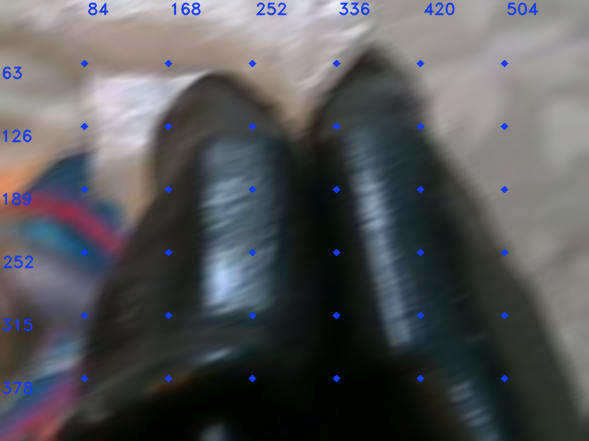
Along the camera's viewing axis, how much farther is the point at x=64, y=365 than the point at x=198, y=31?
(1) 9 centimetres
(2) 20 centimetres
1
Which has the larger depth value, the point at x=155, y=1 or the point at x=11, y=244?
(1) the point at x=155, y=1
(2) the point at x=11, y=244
2
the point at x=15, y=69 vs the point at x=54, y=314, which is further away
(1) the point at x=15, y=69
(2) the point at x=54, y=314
1
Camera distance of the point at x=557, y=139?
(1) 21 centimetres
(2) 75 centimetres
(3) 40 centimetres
1
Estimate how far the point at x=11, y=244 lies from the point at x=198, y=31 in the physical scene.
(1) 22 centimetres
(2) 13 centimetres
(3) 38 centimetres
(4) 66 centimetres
2
